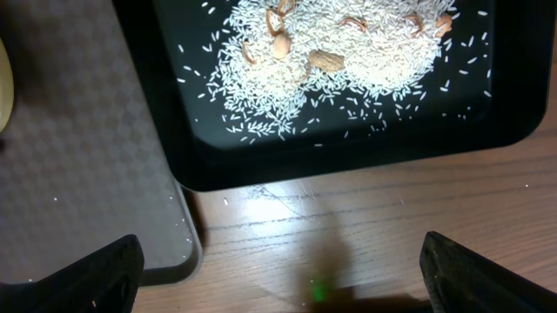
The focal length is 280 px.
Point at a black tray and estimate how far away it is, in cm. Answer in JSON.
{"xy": [349, 161], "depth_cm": 22.9}
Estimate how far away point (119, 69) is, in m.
0.239
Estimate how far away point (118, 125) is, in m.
0.257
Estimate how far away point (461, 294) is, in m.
0.077
